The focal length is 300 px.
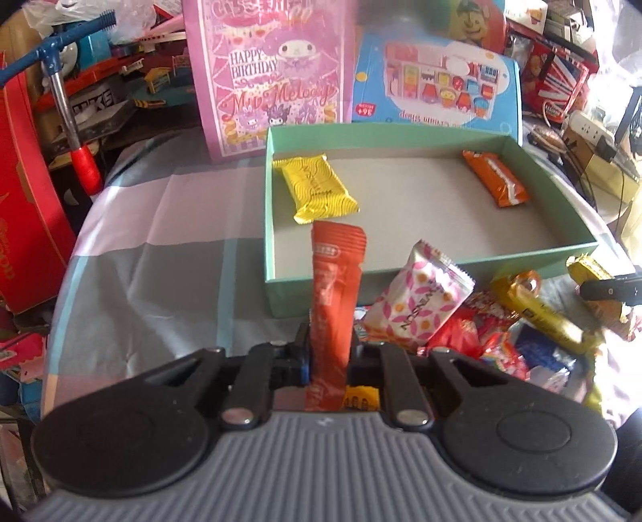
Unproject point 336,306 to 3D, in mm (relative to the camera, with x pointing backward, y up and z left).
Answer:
(-100, -17, -4)

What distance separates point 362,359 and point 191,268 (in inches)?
9.58

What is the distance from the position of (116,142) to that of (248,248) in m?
0.433

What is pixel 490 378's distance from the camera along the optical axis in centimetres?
7.4

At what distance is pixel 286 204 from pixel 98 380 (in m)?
0.282

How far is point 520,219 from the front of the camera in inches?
13.64

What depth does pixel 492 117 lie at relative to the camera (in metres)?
0.434

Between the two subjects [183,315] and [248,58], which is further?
[248,58]

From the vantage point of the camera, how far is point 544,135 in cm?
58.2

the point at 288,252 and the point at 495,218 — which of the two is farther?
the point at 495,218

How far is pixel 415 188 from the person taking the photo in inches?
14.66

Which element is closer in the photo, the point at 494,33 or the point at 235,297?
the point at 235,297

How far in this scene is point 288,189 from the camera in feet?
1.171

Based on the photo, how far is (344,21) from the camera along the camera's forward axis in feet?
0.987

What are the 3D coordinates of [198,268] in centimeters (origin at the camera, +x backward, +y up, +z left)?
(-29.1, -1.1, 13.0)

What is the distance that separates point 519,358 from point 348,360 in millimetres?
188

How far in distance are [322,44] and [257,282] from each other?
0.314 m

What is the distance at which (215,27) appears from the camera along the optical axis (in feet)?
0.857

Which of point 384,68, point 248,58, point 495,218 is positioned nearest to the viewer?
point 248,58

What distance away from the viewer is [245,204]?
35.2 cm

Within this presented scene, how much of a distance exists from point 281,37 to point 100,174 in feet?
1.372

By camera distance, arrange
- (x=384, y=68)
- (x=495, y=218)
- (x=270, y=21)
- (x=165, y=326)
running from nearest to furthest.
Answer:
(x=165, y=326) < (x=270, y=21) < (x=495, y=218) < (x=384, y=68)

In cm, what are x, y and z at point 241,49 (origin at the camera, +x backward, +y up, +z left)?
(-29.9, 26.2, 10.3)
